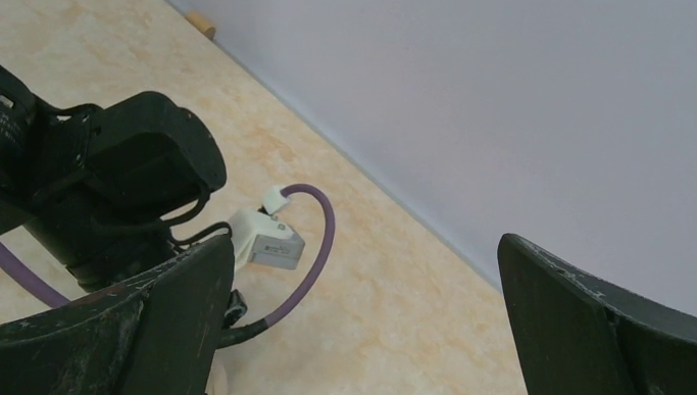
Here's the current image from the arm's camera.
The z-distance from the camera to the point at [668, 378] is 6 centimetres.
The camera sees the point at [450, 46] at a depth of 56 centimetres.
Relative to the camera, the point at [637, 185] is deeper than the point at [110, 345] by 42 centimetres.
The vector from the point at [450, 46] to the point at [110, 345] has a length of 56 centimetres.
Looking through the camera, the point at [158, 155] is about 25 centimetres away.
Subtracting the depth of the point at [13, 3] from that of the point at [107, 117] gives -36 centimetres.
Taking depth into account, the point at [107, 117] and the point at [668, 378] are 27 centimetres apart.
